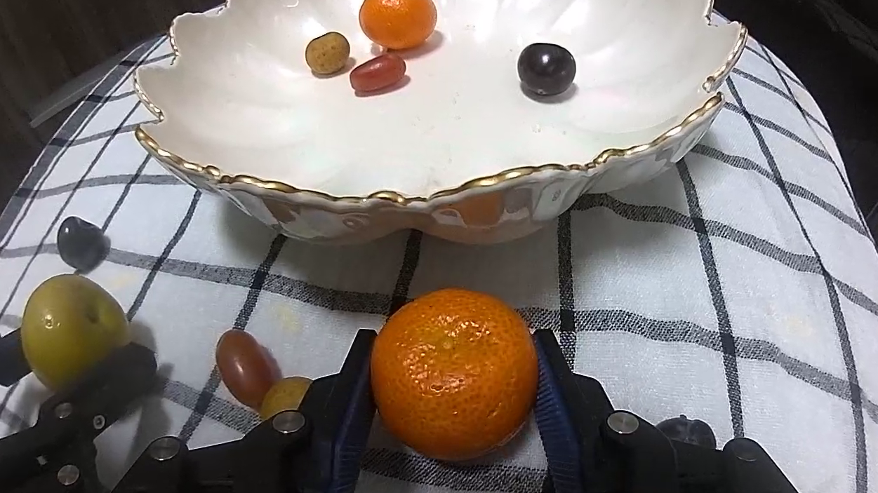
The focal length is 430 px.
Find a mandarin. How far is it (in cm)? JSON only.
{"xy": [453, 362], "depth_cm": 9.4}
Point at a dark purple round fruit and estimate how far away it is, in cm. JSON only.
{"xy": [547, 69], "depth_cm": 19.5}
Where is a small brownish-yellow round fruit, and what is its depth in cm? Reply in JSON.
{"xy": [285, 395], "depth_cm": 11.2}
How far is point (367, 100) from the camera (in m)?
0.219
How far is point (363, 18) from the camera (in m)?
0.231
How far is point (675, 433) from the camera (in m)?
0.100
